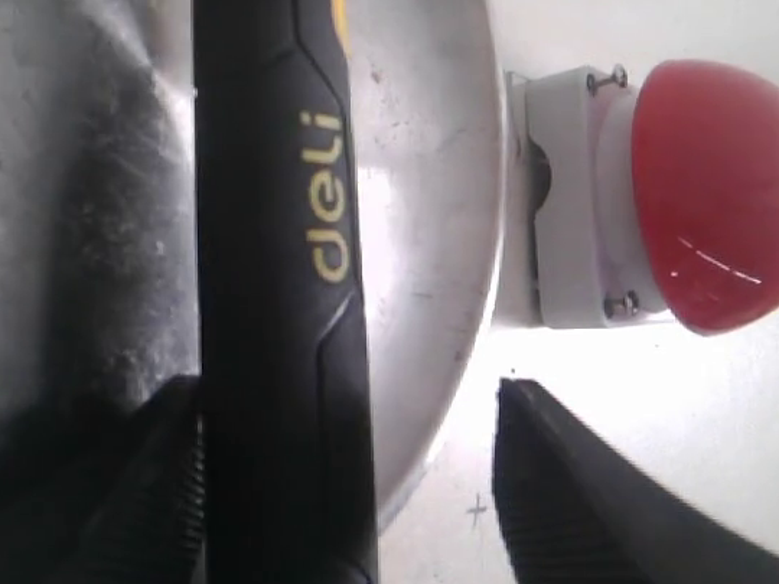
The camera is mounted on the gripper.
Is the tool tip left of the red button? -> yep
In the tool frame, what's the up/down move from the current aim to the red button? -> up 1.0 inches
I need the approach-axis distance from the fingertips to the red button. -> approximately 3.9 inches
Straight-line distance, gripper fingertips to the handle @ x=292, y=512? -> approximately 1.2 inches
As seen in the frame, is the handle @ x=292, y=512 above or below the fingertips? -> below
